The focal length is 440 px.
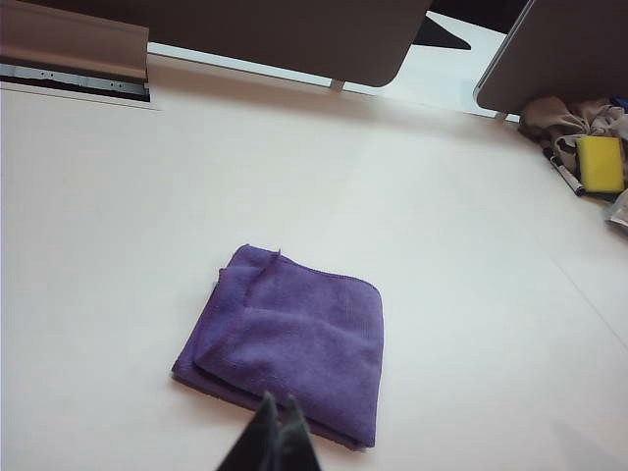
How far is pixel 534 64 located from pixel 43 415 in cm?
93.7

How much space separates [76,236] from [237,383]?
0.643ft

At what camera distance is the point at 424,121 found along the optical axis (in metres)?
0.82

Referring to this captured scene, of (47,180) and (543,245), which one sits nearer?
(47,180)

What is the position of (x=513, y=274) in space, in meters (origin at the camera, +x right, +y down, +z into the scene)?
(0.242, 0.047, 0.565)

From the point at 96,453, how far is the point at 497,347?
368 millimetres

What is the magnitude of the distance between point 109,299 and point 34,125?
9.45 inches

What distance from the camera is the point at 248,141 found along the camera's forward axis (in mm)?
576

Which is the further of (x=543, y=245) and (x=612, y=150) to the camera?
(x=612, y=150)

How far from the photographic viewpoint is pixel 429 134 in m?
0.79

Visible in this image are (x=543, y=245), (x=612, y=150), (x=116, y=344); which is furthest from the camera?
(x=612, y=150)

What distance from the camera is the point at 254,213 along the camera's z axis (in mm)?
481

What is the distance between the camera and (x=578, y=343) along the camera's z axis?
509 millimetres

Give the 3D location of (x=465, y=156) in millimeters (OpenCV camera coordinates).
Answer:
(247, -139, 770)

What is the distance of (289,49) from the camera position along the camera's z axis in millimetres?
696

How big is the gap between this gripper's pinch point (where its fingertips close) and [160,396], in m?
0.25

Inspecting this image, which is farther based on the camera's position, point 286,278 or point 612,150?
point 612,150

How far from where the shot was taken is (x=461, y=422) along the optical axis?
380 millimetres

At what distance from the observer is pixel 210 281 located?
39.7cm

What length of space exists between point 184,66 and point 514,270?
1.790 ft

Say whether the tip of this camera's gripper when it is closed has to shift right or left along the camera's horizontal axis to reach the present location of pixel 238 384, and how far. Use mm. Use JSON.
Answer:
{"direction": "left", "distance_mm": 49}

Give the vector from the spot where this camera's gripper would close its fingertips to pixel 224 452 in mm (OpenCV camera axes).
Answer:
(-56, 107, 205)

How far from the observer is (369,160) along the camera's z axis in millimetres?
649

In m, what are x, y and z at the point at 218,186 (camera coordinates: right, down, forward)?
(-0.115, -0.055, 0.492)

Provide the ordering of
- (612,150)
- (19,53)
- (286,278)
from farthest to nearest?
(612,150)
(19,53)
(286,278)

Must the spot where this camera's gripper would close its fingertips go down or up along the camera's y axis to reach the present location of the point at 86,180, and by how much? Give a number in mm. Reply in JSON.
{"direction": "up", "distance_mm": 93}

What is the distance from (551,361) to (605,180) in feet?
1.62
